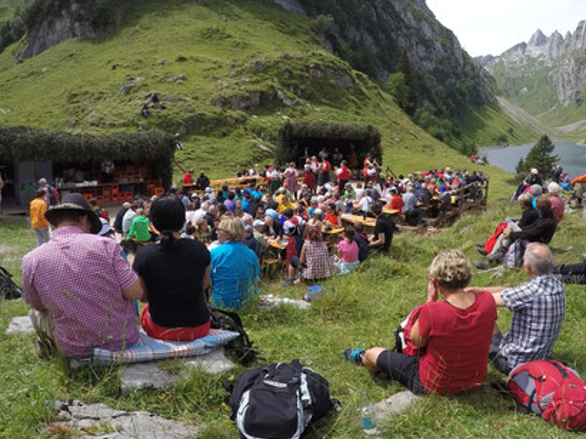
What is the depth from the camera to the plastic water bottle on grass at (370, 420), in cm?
403.9
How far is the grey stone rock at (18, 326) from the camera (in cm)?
556.2
